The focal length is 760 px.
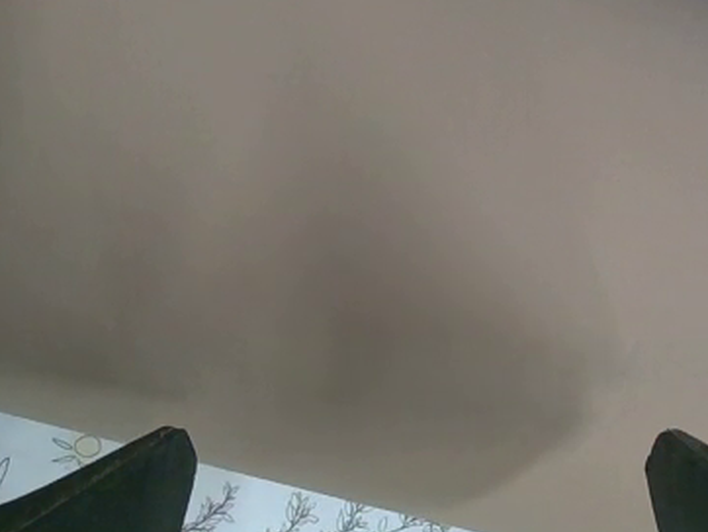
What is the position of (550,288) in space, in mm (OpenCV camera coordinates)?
(40, 5, 153)

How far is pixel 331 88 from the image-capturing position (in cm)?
14.8

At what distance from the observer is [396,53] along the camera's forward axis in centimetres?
15.0

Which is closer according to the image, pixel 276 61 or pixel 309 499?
pixel 276 61

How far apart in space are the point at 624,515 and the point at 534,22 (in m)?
0.11

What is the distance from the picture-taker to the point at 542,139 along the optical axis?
15.3 centimetres

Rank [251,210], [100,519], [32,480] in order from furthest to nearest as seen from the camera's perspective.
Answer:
[32,480], [251,210], [100,519]

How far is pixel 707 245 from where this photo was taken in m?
0.16

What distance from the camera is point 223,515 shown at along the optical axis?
0.29 m

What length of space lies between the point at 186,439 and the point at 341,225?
5.2 cm

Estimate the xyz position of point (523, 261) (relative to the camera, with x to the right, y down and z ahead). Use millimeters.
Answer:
(34, -1, 152)

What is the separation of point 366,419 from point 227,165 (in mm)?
57

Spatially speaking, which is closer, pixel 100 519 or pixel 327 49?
pixel 100 519

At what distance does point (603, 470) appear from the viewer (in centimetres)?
16.4

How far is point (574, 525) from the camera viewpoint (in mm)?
173

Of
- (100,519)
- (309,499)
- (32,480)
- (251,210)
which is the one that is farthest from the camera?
(309,499)

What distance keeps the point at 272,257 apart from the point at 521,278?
4.9 centimetres

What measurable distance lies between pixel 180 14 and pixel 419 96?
45mm

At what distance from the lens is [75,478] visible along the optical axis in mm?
117

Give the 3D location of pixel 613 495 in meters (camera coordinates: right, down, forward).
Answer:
(0.060, 0.053, 0.168)

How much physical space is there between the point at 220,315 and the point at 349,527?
0.611 ft

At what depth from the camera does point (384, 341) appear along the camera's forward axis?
6.05 inches

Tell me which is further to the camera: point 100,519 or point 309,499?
point 309,499
